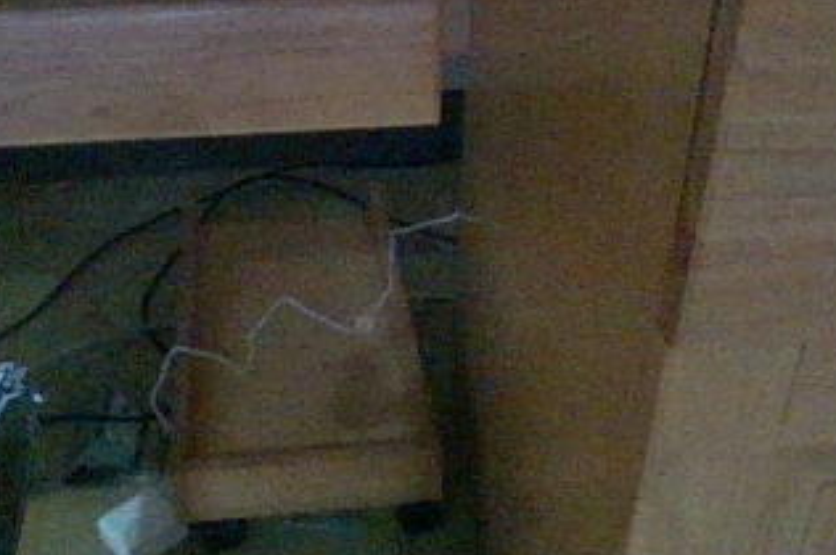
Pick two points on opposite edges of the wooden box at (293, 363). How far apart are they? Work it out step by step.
Real span ≈ 24.8 cm
Opposite edges: (176, 372), (416, 354)
Span in the image = √((416 − 176)² + (372 − 354)²) = 241 px
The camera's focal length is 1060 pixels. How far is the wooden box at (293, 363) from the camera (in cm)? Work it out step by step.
Depth = focal length × real span ÷ span in the image = 1060 × 24.8 ÷ 241 = 109.1 cm
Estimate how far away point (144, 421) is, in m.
1.149
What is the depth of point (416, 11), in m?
0.342
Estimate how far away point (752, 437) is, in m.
0.461
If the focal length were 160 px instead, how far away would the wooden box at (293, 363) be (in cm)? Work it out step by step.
Depth = focal length × real span ÷ span in the image = 160 × 24.8 ÷ 241 = 16.5 cm
